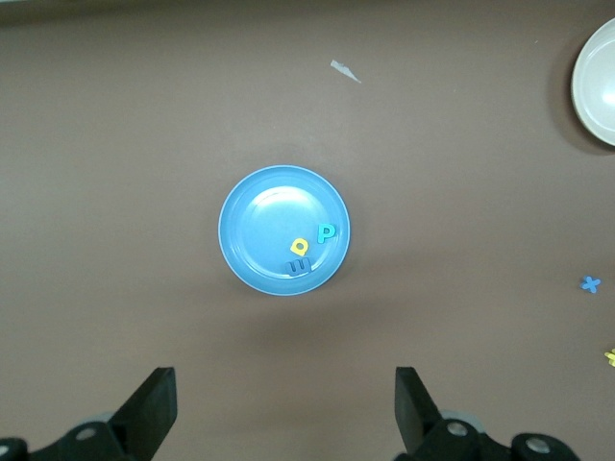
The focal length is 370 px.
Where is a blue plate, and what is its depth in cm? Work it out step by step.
Pixel: (255, 222)
Endpoints: (237, 184), (330, 277)
Size in the image = √((330 - 237)² + (277 - 184)²) = 132 px
True size ≈ 19.8 cm
Depth = focal length · true size / size in the image = 370 · 19.8 / 132 = 55.5 cm
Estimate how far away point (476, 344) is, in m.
0.60
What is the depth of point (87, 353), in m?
0.59
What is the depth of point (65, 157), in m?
0.56
